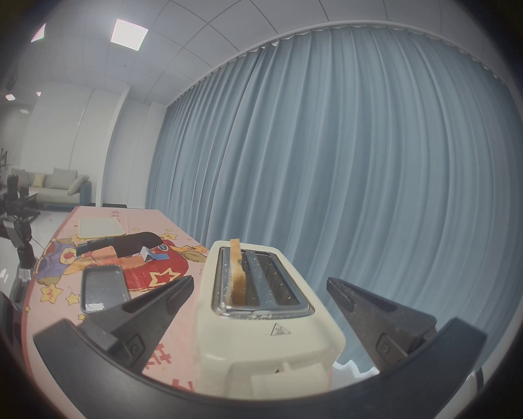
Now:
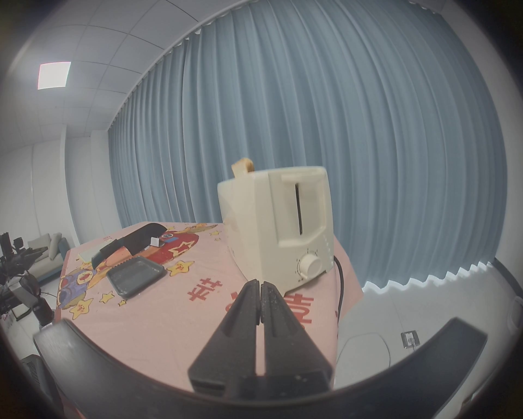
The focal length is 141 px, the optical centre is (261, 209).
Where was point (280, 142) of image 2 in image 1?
[321, 187]
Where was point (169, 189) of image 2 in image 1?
[197, 187]
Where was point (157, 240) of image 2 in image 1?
[147, 252]
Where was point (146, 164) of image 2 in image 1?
[187, 154]
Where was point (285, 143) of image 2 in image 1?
[326, 190]
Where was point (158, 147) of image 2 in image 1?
[202, 142]
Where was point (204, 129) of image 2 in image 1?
[249, 143]
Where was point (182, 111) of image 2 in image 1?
[235, 117]
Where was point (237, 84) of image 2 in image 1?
[297, 109]
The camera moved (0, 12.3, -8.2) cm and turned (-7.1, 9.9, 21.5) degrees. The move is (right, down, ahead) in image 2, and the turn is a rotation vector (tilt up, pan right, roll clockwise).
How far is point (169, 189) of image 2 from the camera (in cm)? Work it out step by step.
In image 1: (197, 187)
Lens distortion: too large to triangulate
Depth by eye ≈ 140.6 cm
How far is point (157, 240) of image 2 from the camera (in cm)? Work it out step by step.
In image 1: (147, 252)
Lens distortion: too large to triangulate
Depth by eye ≈ 38.2 cm
